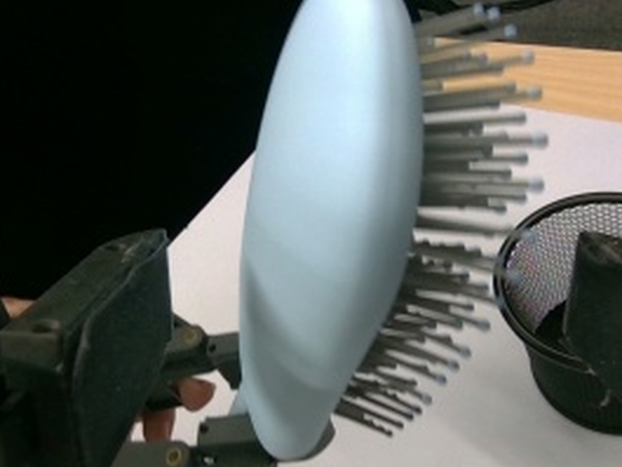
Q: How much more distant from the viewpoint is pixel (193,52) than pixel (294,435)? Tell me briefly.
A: Pixel (193,52) is farther from the camera than pixel (294,435) by 43 inches.
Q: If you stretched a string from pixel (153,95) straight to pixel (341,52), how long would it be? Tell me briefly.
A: A string stretched from pixel (153,95) to pixel (341,52) would measure 46 inches.
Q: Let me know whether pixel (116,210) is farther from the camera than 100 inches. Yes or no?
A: No
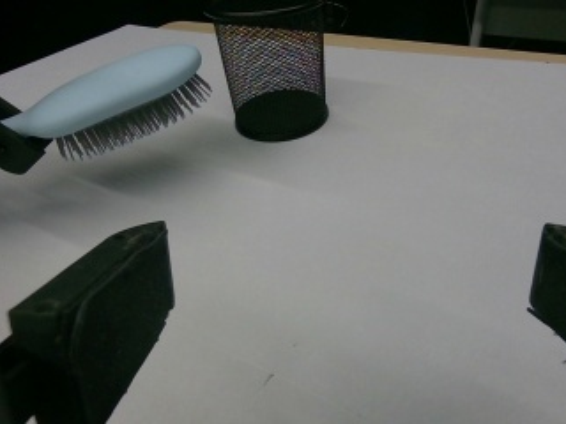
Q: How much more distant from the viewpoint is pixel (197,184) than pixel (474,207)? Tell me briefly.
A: Pixel (197,184) is farther from the camera than pixel (474,207) by 2 inches.
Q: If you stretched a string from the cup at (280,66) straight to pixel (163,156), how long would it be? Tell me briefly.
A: A string stretched from the cup at (280,66) to pixel (163,156) would measure 5 inches.
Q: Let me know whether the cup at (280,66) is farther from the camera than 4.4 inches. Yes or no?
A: Yes
